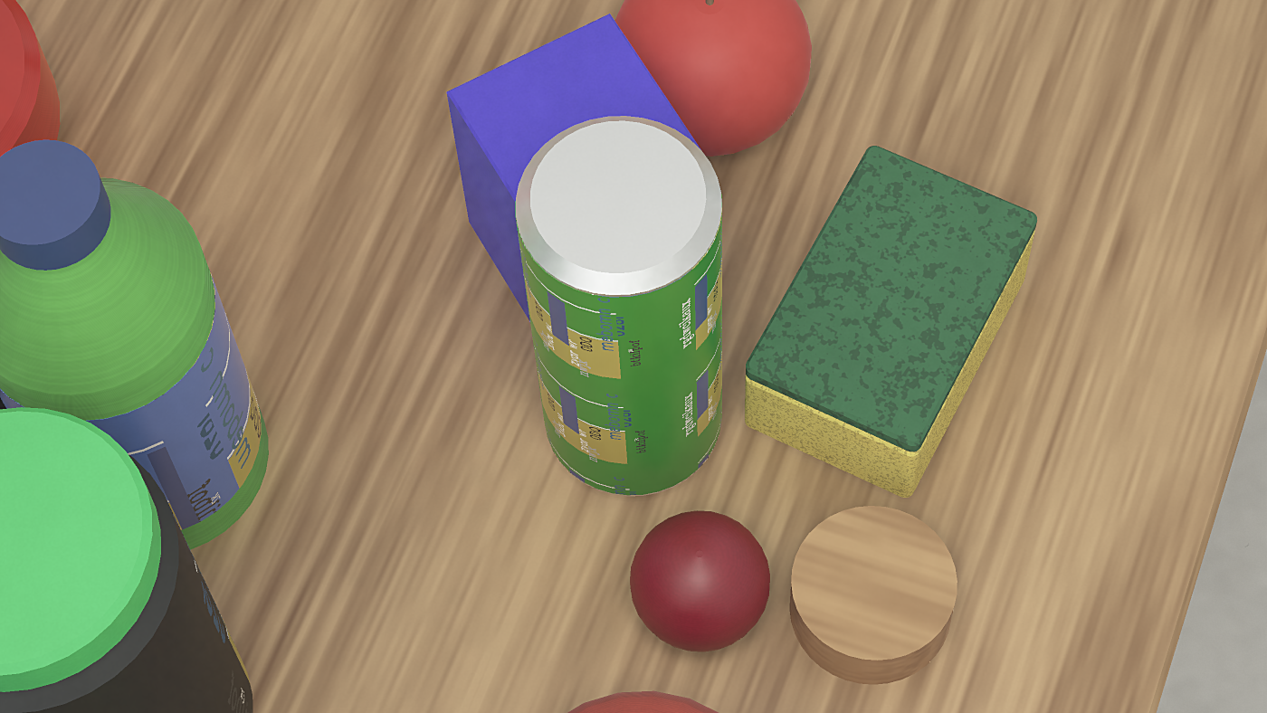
1. Depth to the can at (624, 300), please. Answer in a sentence.
It's 0.662 metres away.
2. How far does the bottle at (125, 331) lie from the point of view of this shot? Tell me briefly.
Depth: 0.670 metres.
3. From this vantage point, how far off is the cylinder at (872, 594)? Tell me briefly.
Roughly 0.739 metres from the viewpoint.
